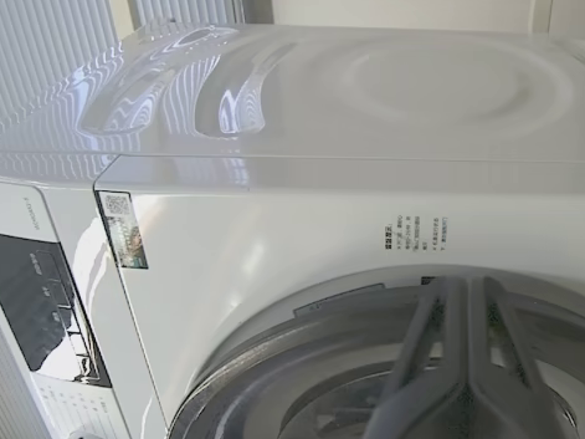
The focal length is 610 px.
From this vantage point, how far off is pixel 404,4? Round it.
around 111 cm
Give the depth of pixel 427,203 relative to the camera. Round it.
around 40 cm
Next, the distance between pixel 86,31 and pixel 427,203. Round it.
around 105 cm
